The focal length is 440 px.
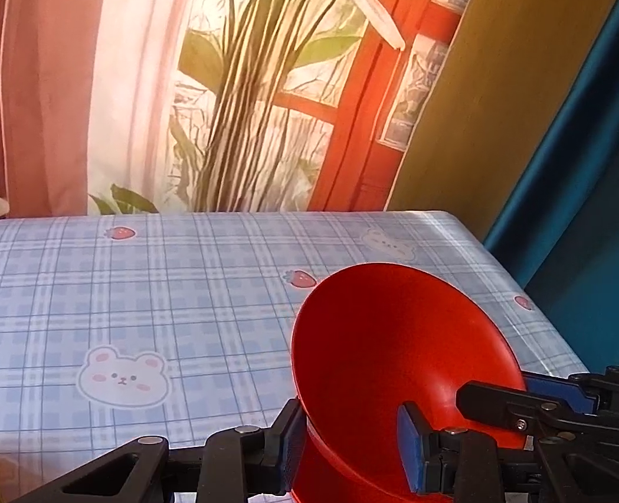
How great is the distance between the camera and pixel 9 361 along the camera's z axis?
0.25 m

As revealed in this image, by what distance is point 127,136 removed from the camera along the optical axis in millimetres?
448

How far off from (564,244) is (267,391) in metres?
0.45

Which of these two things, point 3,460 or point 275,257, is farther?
point 275,257

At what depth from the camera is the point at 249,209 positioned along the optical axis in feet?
1.80

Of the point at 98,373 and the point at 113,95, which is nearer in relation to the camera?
the point at 98,373

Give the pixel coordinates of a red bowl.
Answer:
(393,356)

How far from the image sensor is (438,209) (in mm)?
655

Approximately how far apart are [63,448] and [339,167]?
0.42m

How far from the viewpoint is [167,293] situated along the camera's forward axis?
34.3cm

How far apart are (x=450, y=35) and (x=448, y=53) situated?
0.02 meters

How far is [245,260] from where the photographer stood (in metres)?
0.40

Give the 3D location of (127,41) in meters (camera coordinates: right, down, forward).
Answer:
(-0.185, -0.213, 0.381)

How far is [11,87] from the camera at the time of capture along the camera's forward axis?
0.36 metres

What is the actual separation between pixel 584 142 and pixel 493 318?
1.145 ft

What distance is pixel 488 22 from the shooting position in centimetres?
46.9

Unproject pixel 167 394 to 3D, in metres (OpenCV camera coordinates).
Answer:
(-0.094, 0.091, 0.268)

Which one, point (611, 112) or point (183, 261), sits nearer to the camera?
point (183, 261)
